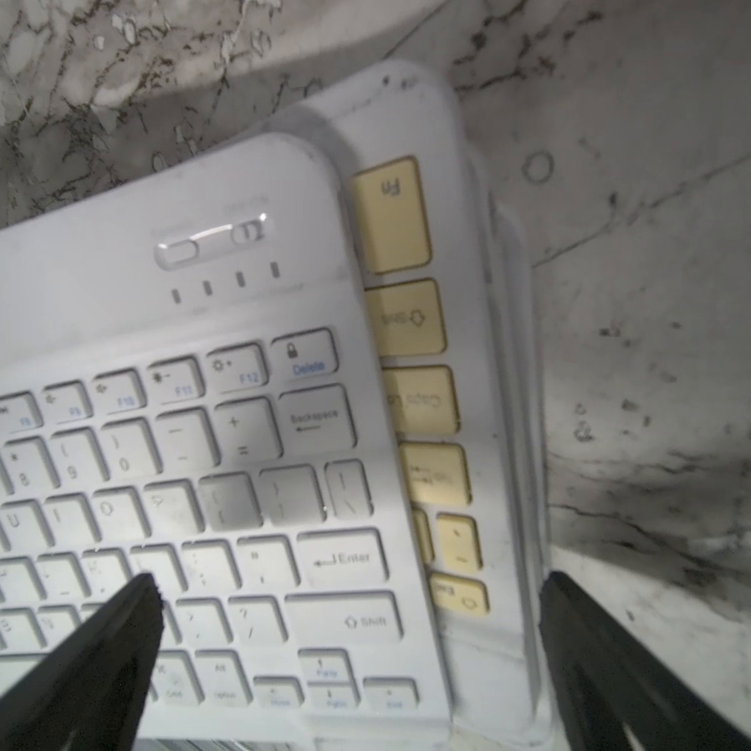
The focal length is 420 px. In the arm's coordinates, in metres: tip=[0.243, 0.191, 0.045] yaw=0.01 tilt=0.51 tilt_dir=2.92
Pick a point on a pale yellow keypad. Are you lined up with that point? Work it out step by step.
Pale yellow keypad: pixel (388, 196)
Where the gripper would land: (367, 589)
Offset right in the picture: about 0.000 m
Offset up in the picture: about 0.081 m
Picture right, in the arm's axes = (cos(yaw), sin(yaw)) = (cos(0.01), sin(0.01)) = (1.000, 0.010)
Picture up, in the arm's axes = (-sin(yaw), cos(yaw)) = (-0.010, 1.000)
Move = offset right * picture right + offset up * picture up = 0.000 * (1.000, 0.010) + 0.081 * (-0.010, 1.000) = (-0.001, 0.081) m
New position = tip + move = (0.243, 0.191) + (-0.001, 0.081) = (0.242, 0.272) m
Length of the move = sqrt((-0.001)^2 + 0.081^2) = 0.081 m
Lined up (within 0.02 m)? 0.081 >= 0.02, so no
